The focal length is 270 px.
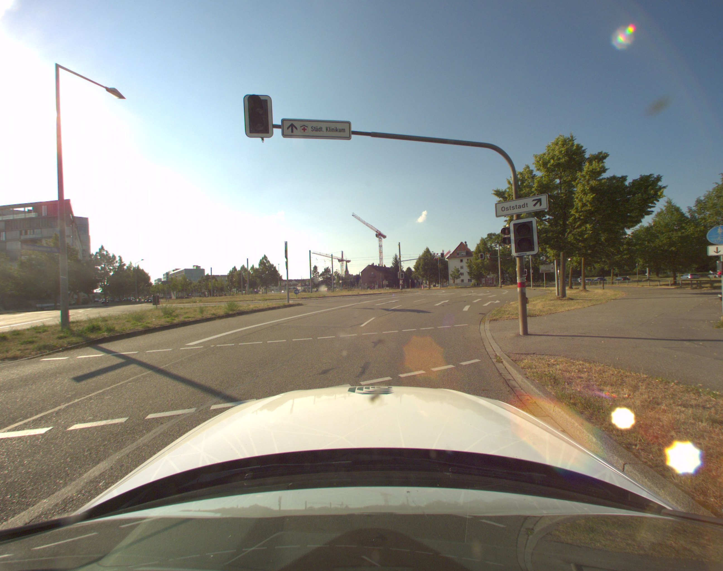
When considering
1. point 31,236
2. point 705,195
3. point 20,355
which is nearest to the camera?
point 20,355

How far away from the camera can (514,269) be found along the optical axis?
63.6 metres

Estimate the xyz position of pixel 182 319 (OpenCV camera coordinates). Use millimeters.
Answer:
(-8016, 1538, 11765)

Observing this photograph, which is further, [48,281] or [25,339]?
[48,281]

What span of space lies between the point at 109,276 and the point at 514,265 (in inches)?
3506

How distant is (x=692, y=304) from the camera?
11.1m

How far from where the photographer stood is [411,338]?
763 cm

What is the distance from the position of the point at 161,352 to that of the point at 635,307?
16.8 m

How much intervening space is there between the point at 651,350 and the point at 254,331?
33.4ft

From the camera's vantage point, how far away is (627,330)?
7.13m

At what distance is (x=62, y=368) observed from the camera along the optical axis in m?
5.39

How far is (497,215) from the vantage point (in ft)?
25.2

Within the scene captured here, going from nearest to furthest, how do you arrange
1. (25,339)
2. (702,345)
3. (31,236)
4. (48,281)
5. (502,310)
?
1. (702,345)
2. (25,339)
3. (502,310)
4. (48,281)
5. (31,236)

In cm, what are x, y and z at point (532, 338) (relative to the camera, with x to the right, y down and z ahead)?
(431, 140, 706)

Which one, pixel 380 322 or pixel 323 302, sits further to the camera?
pixel 323 302

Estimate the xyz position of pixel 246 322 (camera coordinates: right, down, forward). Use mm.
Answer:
(-5311, 1673, 11985)

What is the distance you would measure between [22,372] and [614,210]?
22003 mm

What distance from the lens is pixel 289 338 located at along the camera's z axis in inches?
311

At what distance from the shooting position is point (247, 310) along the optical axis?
637 inches

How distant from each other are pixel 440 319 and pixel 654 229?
32805 mm

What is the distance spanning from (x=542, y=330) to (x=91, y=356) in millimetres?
11739

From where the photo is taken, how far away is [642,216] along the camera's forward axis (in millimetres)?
12705

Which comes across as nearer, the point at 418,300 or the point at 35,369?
the point at 35,369
